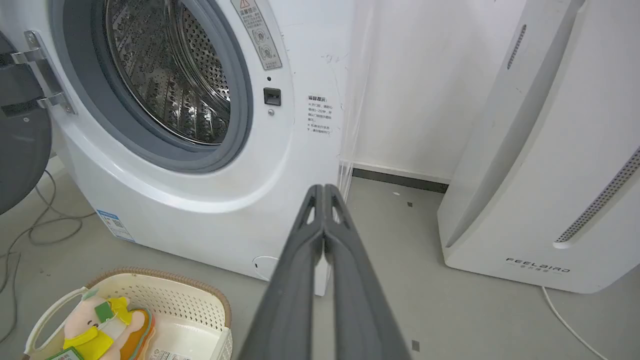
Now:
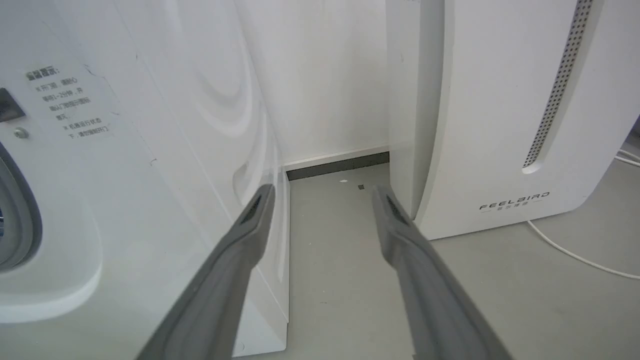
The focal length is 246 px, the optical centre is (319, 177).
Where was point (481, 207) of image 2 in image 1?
[508, 258]
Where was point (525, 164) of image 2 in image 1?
[558, 240]
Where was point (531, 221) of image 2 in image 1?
[545, 287]
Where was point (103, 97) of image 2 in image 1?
[338, 119]
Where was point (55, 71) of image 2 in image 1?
[324, 100]
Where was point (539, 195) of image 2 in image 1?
[560, 269]
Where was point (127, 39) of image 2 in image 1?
[353, 87]
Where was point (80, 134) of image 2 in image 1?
[313, 130]
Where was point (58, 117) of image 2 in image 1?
[309, 118]
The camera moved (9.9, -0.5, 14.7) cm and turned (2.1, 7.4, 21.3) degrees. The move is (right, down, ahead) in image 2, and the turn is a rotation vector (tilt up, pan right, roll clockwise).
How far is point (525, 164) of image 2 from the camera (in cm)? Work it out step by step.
Match in image 1: (558, 240)
Lens distortion: too large to triangulate
Depth ≈ 41.7 cm
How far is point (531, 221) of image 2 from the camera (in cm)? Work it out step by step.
Match in image 1: (545, 287)
Lens distortion: too large to triangulate
Depth ≈ 54.5 cm
